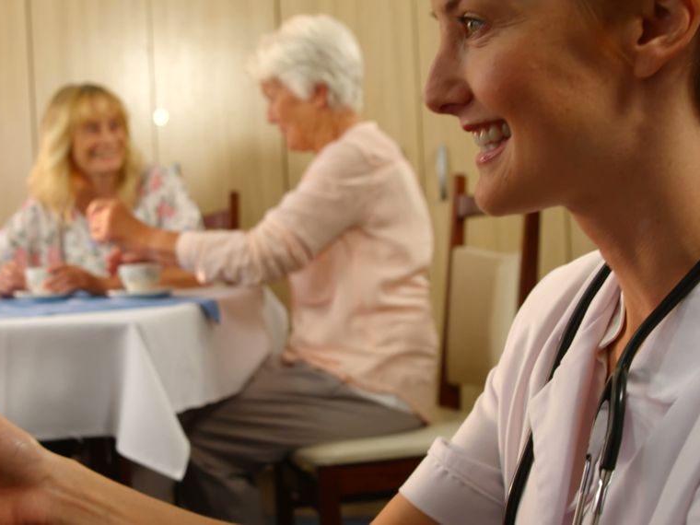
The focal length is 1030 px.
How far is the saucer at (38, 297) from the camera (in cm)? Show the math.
Edges: (13, 294), (66, 299)
Real size ≈ 13.0 cm
Size in the image = √((66 − 13)² + (299 − 294)²) = 53 px
Depth = focal length × real size ÷ size in the image = 1030 × 13.0 ÷ 53 = 252.6 cm
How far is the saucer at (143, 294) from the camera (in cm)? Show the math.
Edges: (107, 294), (172, 293)
Real size ≈ 15.0 cm
Size in the image = √((172 − 107)² + (294 − 293)²) = 65 px
Depth = focal length × real size ÷ size in the image = 1030 × 15.0 ÷ 65 = 237.7 cm
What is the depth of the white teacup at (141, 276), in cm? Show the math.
Edges: (118, 277), (161, 277)
Real size ≈ 10.1 cm
Size in the image = 161 − 118 = 43 px
Depth = focal length × real size ÷ size in the image = 1030 × 10.1 ÷ 43 = 241.9 cm
